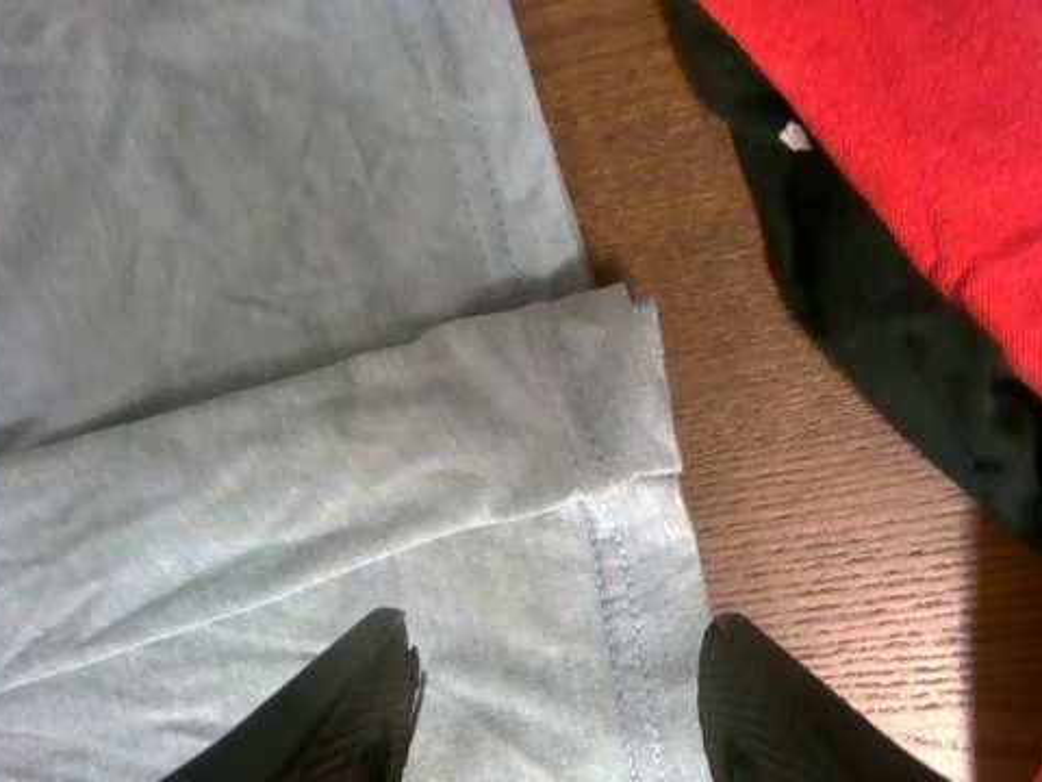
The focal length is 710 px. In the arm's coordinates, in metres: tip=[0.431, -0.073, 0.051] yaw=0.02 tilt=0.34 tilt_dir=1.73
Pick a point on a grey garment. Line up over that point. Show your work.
Grey garment: pixel (118, 574)
Where the gripper would land: (567, 526)
Error right in the picture ≈ -0.103 m
Error up in the picture ≈ -0.014 m
Picture right, in the arm's axes = (cos(yaw), sin(yaw)) = (cos(0.02), sin(0.02)) = (1.000, 0.020)
Picture up, in the arm's axes = (-sin(yaw), cos(yaw)) = (-0.020, 1.000)
Move = error right × picture right + error up × picture up = -0.103 × (1.000, 0.020) + (-0.014) × (-0.020, 1.000) = (-0.103, -0.016) m
Target = tip + move = (0.431, -0.073) + (-0.103, -0.016) = (0.328, -0.089) m
Distance to move = √((-0.103)² + (-0.016)²) = 0.104 m
Lined up before the move (within 0.02 m)? 0.104 ≥ 0.02, so no
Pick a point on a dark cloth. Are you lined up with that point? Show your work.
Dark cloth: pixel (904, 344)
Where the gripper would land: (567, 526)
Error right in the picture ≈ 0.063 m
Error up in the picture ≈ 0.041 m
Picture right, in the arm's axes = (cos(yaw), sin(yaw)) = (cos(0.02), sin(0.02)) = (1.000, 0.020)
Picture up, in the arm's axes = (-sin(yaw), cos(yaw)) = (-0.020, 1.000)
Move = error right × picture right + error up × picture up = 0.063 × (1.000, 0.020) + 0.041 × (-0.020, 1.000) = (0.062, 0.042) m
Target = tip + move = (0.431, -0.073) + (0.062, 0.042) = (0.493, -0.031) m
Distance to move = √(0.062² + 0.042²) = 0.075 m
Lined up (within 0.02 m)? 0.075 ≥ 0.02, so no
